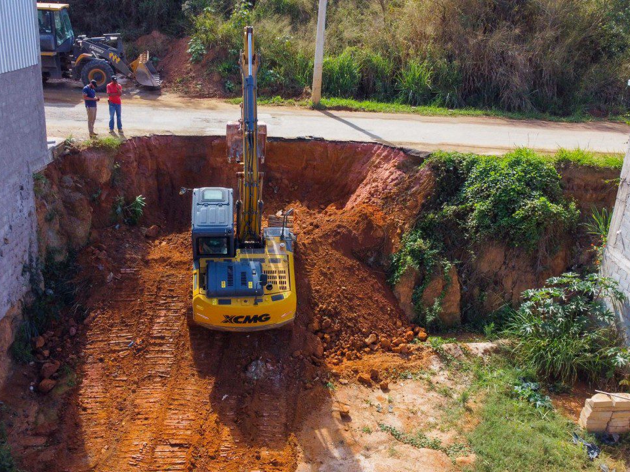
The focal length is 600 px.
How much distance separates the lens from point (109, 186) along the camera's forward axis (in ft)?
51.4

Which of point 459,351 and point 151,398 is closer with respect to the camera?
point 151,398

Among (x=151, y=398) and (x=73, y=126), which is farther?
(x=73, y=126)

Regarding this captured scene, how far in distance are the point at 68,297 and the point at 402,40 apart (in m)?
15.8

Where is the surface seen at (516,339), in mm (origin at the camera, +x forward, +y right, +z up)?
(13932, 4622, -2379)

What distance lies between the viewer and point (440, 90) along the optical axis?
22.2m

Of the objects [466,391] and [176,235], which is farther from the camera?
[176,235]

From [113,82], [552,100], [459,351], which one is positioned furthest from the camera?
[552,100]

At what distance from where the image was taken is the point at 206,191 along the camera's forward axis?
1261cm

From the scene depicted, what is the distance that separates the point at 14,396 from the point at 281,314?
17.8 feet

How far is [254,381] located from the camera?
40.7 feet

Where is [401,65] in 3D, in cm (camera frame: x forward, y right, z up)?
(2282, 327, 649)

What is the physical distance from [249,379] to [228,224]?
3285 mm

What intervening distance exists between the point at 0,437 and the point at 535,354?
10.9 meters

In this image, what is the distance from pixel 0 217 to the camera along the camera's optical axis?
1150cm

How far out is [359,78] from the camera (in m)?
22.3

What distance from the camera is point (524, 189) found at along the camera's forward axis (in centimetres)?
1567

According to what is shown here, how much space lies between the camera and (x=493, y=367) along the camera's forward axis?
13500 millimetres

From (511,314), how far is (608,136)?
8.05 meters

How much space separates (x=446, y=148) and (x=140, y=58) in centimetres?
1190

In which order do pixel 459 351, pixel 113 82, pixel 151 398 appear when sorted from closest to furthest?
pixel 151 398 < pixel 459 351 < pixel 113 82

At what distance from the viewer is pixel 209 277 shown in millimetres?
11981

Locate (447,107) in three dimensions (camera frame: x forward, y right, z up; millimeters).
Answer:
(21954, 4831, 4674)
